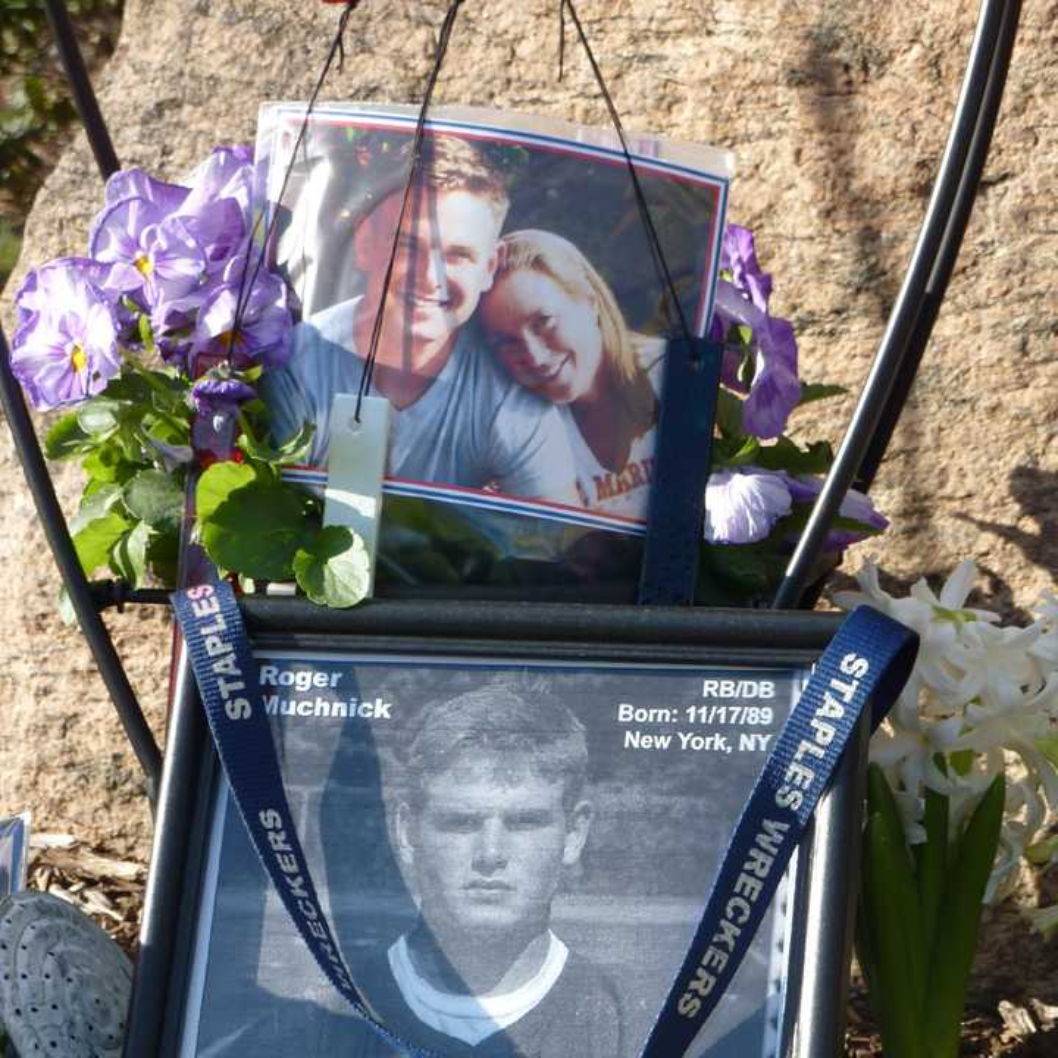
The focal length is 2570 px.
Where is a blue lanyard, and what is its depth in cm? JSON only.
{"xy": [742, 864], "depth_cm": 82.6}
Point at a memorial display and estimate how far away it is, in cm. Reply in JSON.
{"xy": [488, 857], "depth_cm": 85.7}
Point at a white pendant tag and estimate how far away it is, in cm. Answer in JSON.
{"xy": [357, 469], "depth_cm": 89.8}
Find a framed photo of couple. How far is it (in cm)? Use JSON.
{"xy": [487, 325], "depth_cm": 91.1}
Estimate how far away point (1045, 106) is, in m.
1.145
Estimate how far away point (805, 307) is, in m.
1.161
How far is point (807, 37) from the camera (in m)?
1.170
